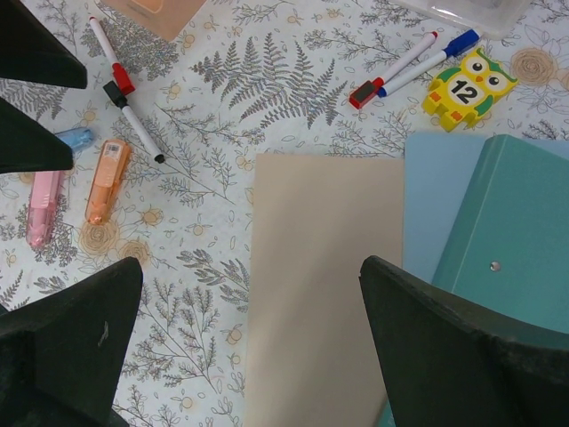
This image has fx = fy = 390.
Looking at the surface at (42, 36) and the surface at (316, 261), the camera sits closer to the surface at (42, 36).
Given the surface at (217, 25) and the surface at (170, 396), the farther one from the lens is the surface at (217, 25).
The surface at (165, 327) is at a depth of 33.1 centimetres.
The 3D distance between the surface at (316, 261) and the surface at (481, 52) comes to 25.6 centimetres.
